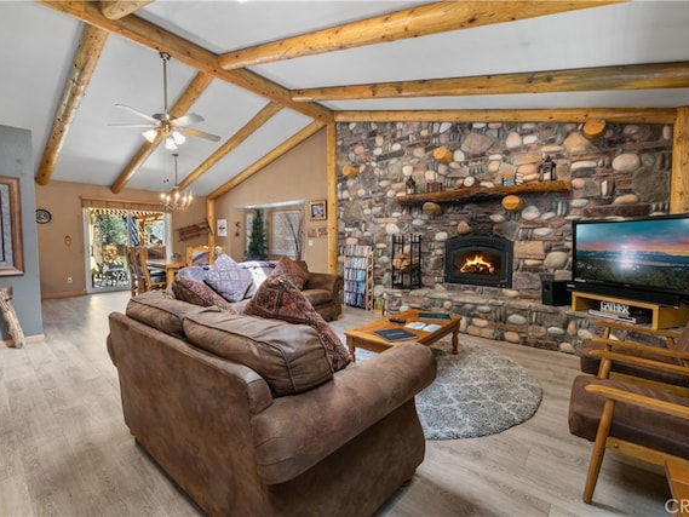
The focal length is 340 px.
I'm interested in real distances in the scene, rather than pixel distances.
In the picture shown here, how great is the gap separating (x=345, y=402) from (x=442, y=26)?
9.06 feet

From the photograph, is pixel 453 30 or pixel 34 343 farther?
pixel 34 343

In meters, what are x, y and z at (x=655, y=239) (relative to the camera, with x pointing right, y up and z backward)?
(2.92, 0.18, -3.19)

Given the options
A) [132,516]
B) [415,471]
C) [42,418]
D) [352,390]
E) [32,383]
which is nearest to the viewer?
[352,390]

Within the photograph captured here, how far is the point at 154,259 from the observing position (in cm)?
826

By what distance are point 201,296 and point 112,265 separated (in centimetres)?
741

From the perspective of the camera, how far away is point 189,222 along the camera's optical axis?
885cm

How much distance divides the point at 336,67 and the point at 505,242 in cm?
307

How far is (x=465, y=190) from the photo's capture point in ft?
14.7

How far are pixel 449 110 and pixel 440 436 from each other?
421cm

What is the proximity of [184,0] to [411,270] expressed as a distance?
4128 mm

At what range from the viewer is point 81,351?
3701 millimetres

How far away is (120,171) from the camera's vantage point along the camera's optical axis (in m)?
6.97

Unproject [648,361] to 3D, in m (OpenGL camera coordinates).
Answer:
(1.74, -0.59, -1.94)

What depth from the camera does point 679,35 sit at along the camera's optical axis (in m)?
2.28

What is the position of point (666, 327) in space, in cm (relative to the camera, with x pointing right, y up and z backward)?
(302, -65, -319)

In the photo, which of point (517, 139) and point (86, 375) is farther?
point (517, 139)

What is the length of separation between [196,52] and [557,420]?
4.94 meters

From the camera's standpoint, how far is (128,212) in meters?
7.97

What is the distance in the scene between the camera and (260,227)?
8.67 meters

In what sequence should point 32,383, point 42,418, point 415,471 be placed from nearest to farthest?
point 415,471
point 42,418
point 32,383

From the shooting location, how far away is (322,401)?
3.89 ft

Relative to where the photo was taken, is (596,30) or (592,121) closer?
(596,30)
